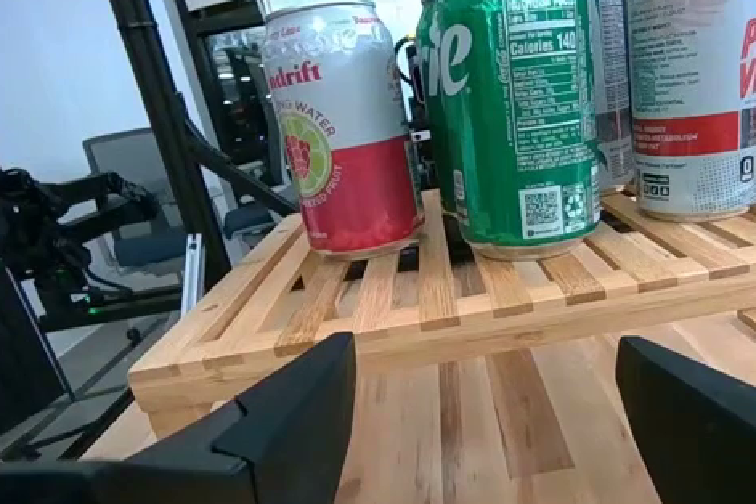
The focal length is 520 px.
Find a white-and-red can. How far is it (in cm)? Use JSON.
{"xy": [329, 50], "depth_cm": 23.6}
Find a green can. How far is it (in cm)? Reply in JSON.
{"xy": [514, 42], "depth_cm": 19.6}
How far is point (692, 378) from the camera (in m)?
0.082
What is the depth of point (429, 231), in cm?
30.3
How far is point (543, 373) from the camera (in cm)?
45.3
